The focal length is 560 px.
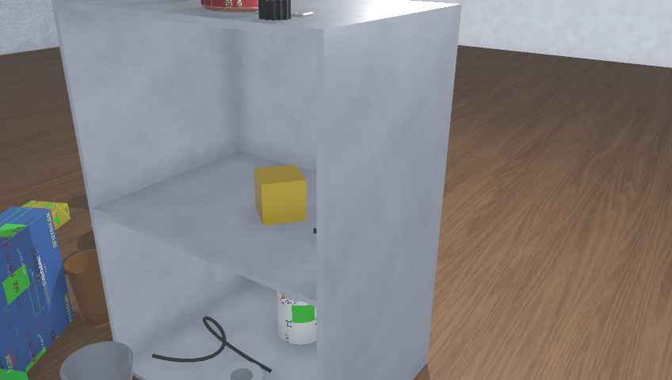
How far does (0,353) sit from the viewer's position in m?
0.775

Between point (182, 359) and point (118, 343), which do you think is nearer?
point (118, 343)

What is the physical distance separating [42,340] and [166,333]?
185mm

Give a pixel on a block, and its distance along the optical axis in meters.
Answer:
[280,194], 0.690 meters

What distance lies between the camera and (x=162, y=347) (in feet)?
2.893

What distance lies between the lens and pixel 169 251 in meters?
0.876

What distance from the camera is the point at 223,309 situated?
0.973 m

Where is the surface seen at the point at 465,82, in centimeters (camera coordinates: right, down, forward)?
(61.4, -50.9, 265.6)

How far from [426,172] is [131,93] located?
404 mm

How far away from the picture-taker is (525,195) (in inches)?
57.25

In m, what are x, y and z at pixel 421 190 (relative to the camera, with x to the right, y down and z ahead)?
(0.104, 0.000, 0.687)

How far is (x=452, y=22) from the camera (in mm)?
647

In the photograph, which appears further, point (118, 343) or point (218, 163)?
point (218, 163)

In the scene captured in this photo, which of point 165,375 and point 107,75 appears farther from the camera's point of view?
point 165,375

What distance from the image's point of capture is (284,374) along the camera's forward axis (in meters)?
0.828

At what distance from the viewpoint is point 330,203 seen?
1.691 feet

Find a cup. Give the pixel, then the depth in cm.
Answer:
(87, 286), 90.1 cm

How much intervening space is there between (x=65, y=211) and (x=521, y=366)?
3.343 feet

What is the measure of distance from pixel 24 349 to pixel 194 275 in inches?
10.46
